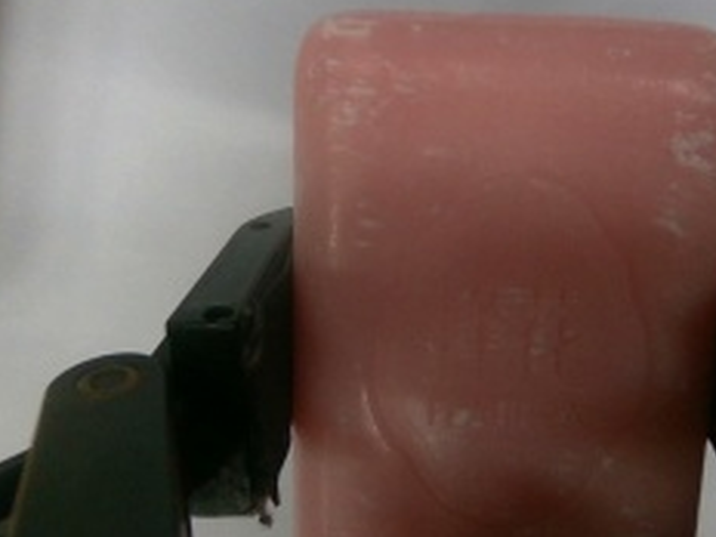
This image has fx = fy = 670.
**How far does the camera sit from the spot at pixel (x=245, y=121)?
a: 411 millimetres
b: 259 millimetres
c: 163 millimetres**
c

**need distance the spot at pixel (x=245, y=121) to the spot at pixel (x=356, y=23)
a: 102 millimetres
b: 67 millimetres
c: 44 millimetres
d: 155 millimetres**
a

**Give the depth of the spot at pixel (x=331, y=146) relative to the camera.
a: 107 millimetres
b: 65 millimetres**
b

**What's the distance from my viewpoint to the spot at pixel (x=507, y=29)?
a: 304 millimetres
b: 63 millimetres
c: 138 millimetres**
b

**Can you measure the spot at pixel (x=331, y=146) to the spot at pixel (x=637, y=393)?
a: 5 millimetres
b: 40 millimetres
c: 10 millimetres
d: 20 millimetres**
b

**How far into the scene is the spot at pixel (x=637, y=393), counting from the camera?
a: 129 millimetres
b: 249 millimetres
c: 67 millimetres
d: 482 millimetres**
c

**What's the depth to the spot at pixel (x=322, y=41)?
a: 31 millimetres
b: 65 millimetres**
b

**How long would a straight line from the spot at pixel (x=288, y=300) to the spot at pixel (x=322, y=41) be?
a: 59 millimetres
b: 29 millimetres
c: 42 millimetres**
b

